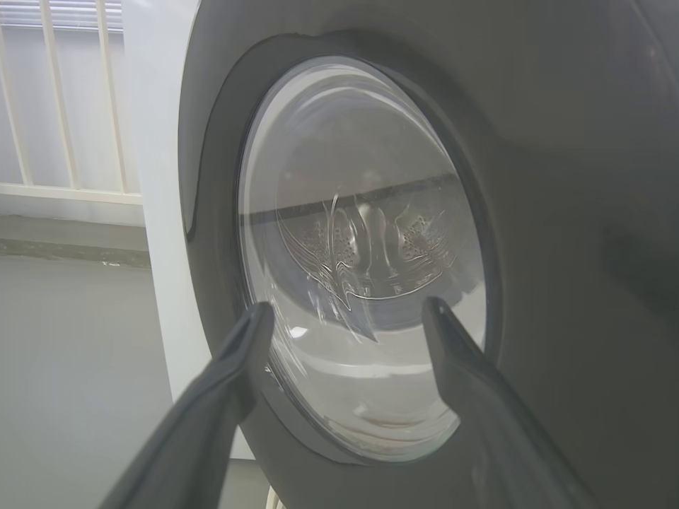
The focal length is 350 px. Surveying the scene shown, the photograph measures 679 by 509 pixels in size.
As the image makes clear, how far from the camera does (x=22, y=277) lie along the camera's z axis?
119.6 centimetres

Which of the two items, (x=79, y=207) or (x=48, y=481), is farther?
(x=79, y=207)

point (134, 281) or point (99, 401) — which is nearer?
point (99, 401)

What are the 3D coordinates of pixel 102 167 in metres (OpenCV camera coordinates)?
(-0.883, -0.324, 1.340)

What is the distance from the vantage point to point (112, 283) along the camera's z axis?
1.21 metres

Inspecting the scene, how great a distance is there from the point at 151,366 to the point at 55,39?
3.765ft

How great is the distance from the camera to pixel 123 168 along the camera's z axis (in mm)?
1334

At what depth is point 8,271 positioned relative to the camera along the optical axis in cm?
123.5

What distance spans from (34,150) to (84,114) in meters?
0.25

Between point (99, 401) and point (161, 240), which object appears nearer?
point (161, 240)

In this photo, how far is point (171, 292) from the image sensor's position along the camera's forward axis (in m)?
0.48

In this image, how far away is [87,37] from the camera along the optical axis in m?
1.18

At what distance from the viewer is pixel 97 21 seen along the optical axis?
115.7cm

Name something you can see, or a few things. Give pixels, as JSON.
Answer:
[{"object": "glass bowl", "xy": [358, 211]}]

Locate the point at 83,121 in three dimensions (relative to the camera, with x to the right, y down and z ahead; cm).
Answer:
(-90.9, -47.1, 127.8)

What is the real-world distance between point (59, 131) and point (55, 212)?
14.79 inches

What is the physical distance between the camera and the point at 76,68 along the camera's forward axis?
3.988 feet

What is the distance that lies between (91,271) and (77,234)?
0.783 feet
